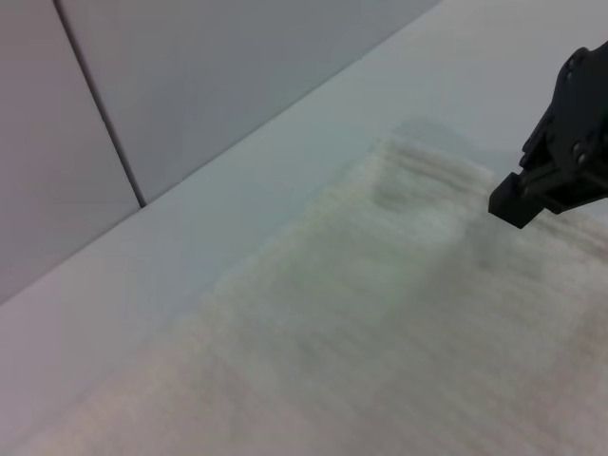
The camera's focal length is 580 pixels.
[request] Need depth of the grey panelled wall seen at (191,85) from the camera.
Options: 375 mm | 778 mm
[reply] 375 mm
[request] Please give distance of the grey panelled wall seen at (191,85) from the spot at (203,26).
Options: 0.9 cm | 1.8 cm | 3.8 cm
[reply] 3.8 cm
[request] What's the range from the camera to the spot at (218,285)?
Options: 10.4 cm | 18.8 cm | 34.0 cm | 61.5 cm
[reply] 34.0 cm
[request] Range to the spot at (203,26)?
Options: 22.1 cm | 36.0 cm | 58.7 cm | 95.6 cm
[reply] 36.0 cm
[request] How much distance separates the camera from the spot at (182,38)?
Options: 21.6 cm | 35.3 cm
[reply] 35.3 cm
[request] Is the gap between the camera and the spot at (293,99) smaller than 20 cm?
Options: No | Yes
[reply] No
